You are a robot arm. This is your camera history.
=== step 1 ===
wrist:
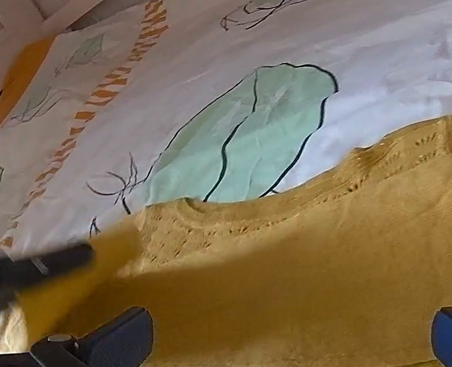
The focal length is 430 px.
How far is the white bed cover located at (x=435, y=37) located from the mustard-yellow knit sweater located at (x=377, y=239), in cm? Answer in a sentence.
As the crow flies, the white bed cover located at (x=435, y=37) to the mustard-yellow knit sweater located at (x=377, y=239) is 23.0 centimeters.
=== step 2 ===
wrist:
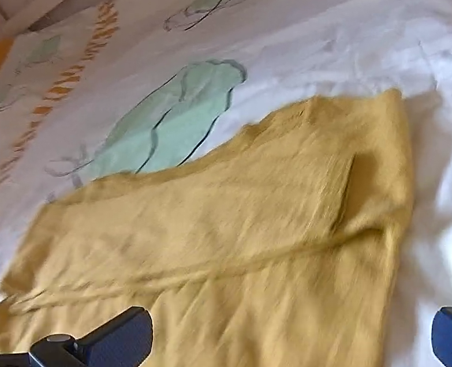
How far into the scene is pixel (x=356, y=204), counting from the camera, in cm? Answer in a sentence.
In this image, the depth of pixel (x=356, y=204) is roughly 24.2 centimeters.
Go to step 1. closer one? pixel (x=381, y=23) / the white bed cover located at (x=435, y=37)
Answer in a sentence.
The nearer to the camera, of pixel (x=381, y=23) and the white bed cover located at (x=435, y=37), is the white bed cover located at (x=435, y=37).
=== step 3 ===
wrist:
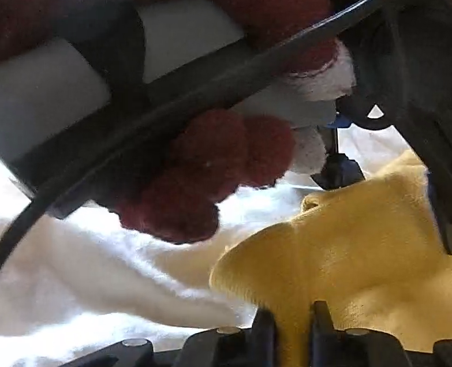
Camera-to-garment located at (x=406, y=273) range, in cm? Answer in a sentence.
Looking through the camera, the garment located at (x=406, y=273) is about 17.4 centimeters away.
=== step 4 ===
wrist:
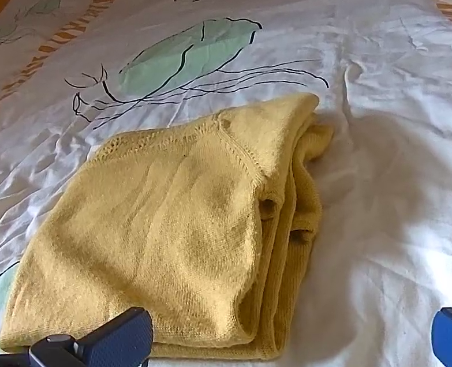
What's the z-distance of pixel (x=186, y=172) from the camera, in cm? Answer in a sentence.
The picture puts pixel (x=186, y=172) at a depth of 30.3 centimeters.
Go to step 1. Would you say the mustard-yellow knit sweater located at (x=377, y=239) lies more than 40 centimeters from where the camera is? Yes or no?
No.
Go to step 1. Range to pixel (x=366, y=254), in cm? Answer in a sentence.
Pixel (x=366, y=254) sits 20.9 centimeters from the camera.
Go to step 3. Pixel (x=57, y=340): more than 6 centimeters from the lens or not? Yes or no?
Yes.
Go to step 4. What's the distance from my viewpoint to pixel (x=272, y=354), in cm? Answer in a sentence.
The estimated depth of pixel (x=272, y=354) from the camera is 19.3 centimeters.
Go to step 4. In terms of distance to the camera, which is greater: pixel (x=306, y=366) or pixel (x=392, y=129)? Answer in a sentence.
When pixel (x=306, y=366) and pixel (x=392, y=129) are compared by camera distance, the farther is pixel (x=392, y=129).
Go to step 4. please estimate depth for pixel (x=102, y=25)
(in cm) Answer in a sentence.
The z-distance from the camera to pixel (x=102, y=25) is 92.1 centimeters.
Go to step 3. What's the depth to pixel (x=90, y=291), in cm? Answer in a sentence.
From where the picture was taken, pixel (x=90, y=291) is about 14.4 centimeters away.
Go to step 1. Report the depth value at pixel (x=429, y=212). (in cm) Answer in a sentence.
The range from the camera to pixel (x=429, y=212) is 20.4 centimeters.
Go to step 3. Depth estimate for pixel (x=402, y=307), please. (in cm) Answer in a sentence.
The estimated depth of pixel (x=402, y=307) from the camera is 16.4 centimeters.
